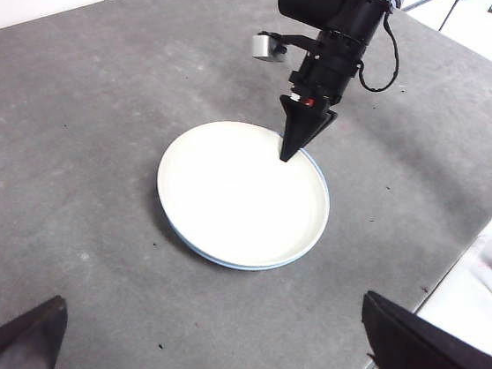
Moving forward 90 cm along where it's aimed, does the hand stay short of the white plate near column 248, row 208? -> Nope.
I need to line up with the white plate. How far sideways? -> Right: 3.8 cm.
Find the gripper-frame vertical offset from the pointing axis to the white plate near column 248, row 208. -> Down: 10.3 cm.
